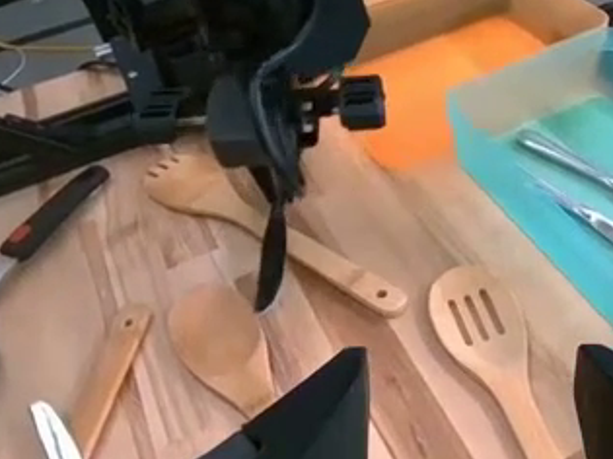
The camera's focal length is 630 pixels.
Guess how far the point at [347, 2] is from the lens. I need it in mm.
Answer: The point at [347, 2] sits about 374 millimeters away.
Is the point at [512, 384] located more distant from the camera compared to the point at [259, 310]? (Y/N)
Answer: N.
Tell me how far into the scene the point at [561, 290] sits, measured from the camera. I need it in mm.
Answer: It's 435 millimeters away.
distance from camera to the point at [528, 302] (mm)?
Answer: About 435 millimeters from the camera.
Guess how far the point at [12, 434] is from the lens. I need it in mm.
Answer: 456 millimeters, roughly.
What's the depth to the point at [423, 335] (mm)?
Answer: About 437 millimeters from the camera.
